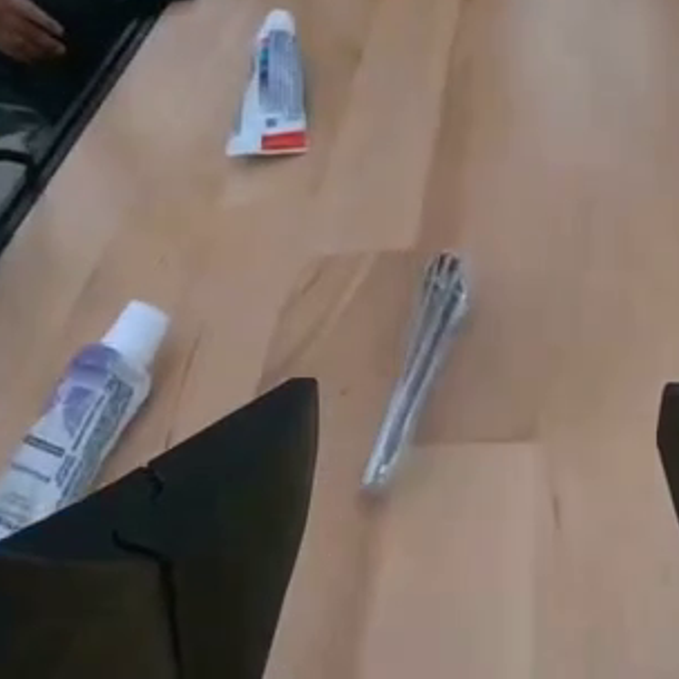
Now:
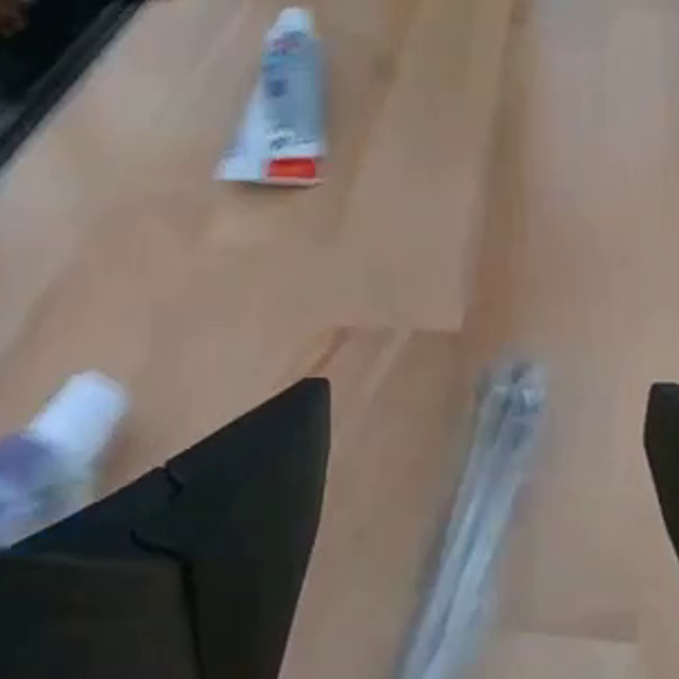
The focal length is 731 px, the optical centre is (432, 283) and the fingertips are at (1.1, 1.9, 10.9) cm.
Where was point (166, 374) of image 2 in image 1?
[197, 301]
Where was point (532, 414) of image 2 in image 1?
[461, 294]
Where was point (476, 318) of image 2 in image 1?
[425, 237]
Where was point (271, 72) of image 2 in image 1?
[264, 65]
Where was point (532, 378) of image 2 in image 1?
[462, 269]
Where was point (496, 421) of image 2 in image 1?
[435, 301]
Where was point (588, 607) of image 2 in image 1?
[504, 422]
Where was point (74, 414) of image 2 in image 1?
[133, 331]
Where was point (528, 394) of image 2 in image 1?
[459, 279]
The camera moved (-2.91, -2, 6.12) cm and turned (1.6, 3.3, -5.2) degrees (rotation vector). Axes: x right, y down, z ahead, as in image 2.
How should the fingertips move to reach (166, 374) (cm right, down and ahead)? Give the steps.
Same point in image 1: (197, 301)
Lens distortion: small
Without the rotation = (197, 301) rotated by (-1.6, -3.3, 5.2) degrees = (148, 298)
Shift in y = 298 - 374 = -76 px
Pixels from centre = 298 - 283 = 15 px
Depth = (focal length * move down - pixels from centre * move ahead) / shift = (731 * (-2) - 15 * 6.12) / (-76) = (-1462 - 91.8) / (-76) = -1553.8 / (-76) = 20.4 cm
Right of the camera = (x - centre x) * depth / focal length = (166 - 432) * 20.4 / 731 = -7.4 cm
Down from the camera = (y - centre y) * depth / focal length = (374 - 283) * 20.4 / 731 = 2.5 cm
Offset = (right, down, depth) - fingertips = (-7.4, 2.5, 20.4) - (1.1, 1.9, 10.9) = (-8.5, 0.6, 9.5) cm
Between the fingers? no
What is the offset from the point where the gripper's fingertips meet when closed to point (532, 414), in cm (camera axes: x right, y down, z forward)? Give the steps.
Same point in image 1: (461, 294)
Lens distortion: small
Without the rotation = (461, 294) rotated by (-1.6, -3.3, 5.2) degrees = (417, 315)
Shift in x = 417 - 532 = -115 px
Pixels from centre = 417 - 432 = -15 px
Depth = (focal length * move right - pixels from centre * move ahead) / shift = (731 * (-2.91) - (-15) * 6.12) / (-115) = (-2127.21 - (-91.8)) / (-115) = -2035.41 / (-115) = 17.7 cm
Right of the camera = (x - centre x) * depth / focal length = (532 - 432) * 17.7 / 731 = 2.4 cm
Down from the camera = (y - centre y) * depth / focal length = (414 - 283) * 17.7 / 731 = 3.2 cm
Offset = (right, down, depth) - fingertips = (2.4, 3.2, 17.7) - (1.1, 1.9, 10.9) = (1.3, 1.3, 6.8) cm
Between the fingers? no
